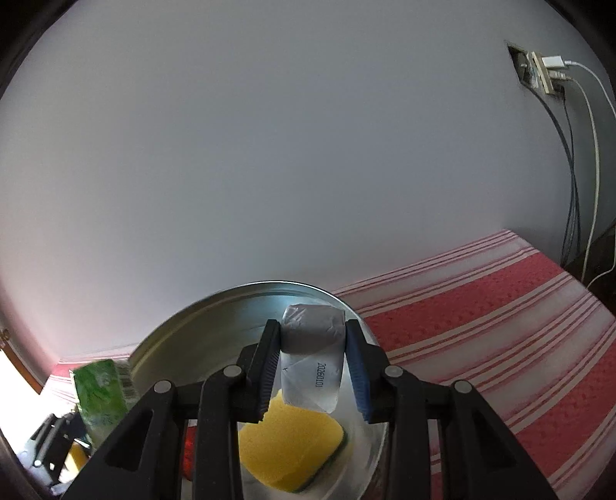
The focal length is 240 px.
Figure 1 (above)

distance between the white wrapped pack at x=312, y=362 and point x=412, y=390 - 2 inches
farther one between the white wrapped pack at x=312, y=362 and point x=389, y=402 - the white wrapped pack at x=312, y=362
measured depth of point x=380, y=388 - 3 inches
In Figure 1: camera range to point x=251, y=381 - 3 inches
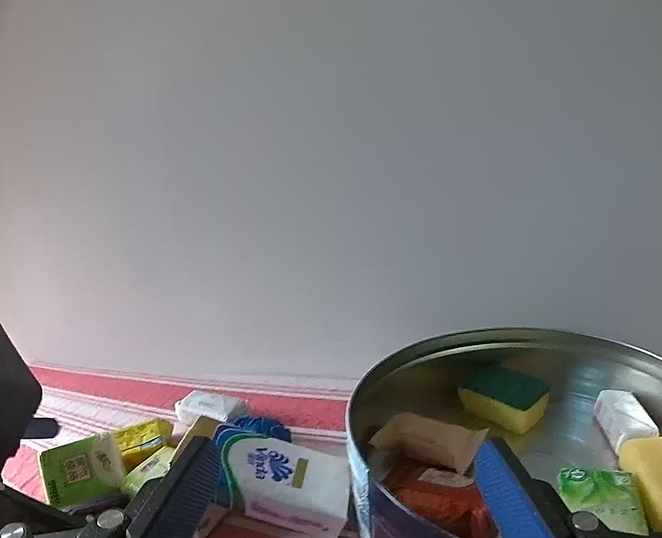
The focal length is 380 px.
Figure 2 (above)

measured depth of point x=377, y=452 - 9 inches
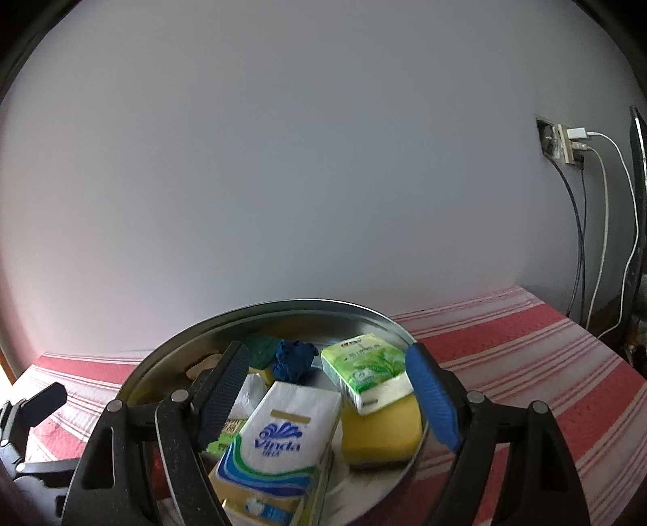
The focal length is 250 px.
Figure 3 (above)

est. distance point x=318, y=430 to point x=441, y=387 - 4 inches
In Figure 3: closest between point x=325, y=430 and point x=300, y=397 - point x=325, y=430
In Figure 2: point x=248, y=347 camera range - 18 inches
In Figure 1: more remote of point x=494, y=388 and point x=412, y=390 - point x=494, y=388
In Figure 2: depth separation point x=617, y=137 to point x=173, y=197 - 5 inches
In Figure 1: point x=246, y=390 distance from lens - 3 inches
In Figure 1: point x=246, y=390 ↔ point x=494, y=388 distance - 9 inches
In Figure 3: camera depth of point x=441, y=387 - 3 inches
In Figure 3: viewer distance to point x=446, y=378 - 3 inches
